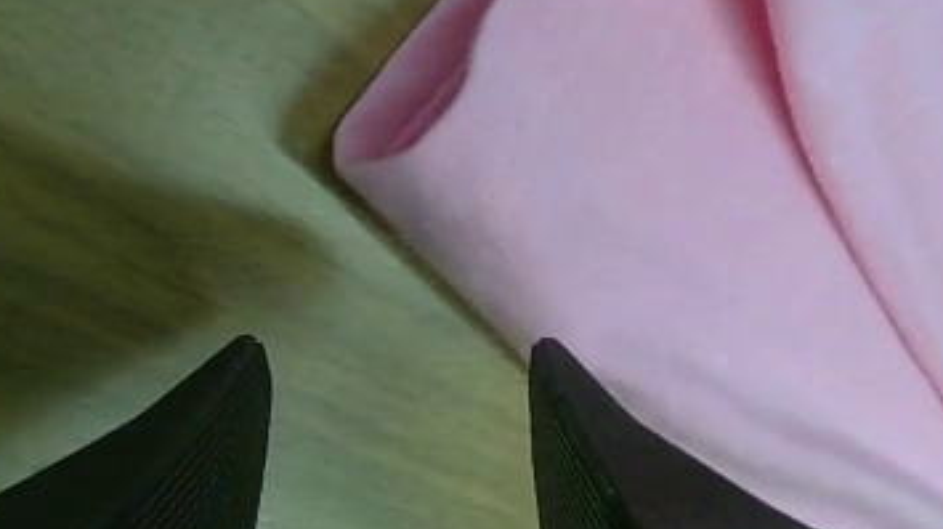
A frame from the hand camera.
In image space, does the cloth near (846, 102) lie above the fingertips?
Yes.
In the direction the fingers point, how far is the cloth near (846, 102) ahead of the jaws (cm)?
8.1 centimetres.
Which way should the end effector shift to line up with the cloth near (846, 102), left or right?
Right.
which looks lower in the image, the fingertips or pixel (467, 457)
Pixel (467, 457).
